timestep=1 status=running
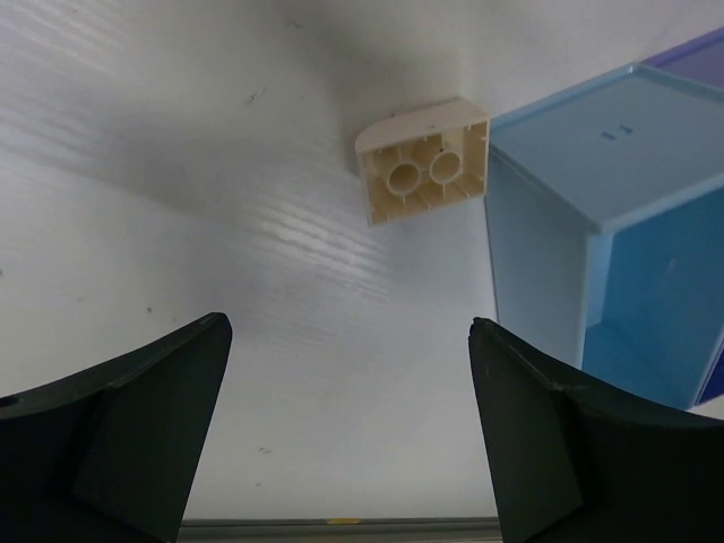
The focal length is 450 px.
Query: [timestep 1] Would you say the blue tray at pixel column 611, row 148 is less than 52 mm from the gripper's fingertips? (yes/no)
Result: no
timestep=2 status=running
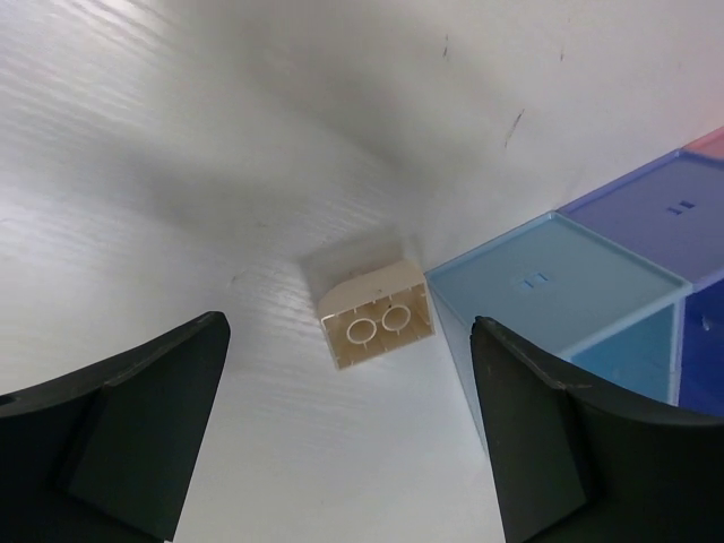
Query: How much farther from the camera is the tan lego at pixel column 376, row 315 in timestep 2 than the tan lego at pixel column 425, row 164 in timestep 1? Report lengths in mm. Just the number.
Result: 32
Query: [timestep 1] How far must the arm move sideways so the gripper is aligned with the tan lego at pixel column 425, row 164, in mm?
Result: 28 to the right
